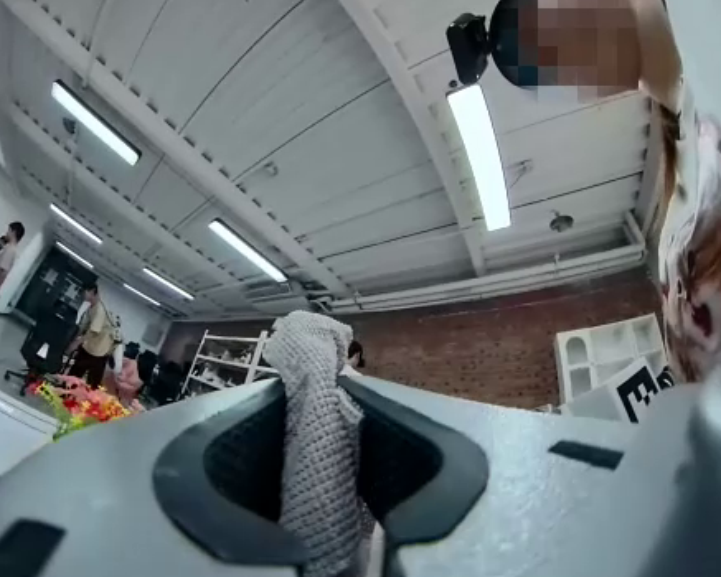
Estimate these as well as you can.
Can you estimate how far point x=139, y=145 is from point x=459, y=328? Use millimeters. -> ~4347 mm
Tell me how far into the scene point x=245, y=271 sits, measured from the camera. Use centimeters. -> ~406 cm
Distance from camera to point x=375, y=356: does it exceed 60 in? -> Yes
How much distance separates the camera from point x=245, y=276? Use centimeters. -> ~423 cm
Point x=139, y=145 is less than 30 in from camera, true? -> No
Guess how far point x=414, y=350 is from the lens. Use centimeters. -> ~317 cm
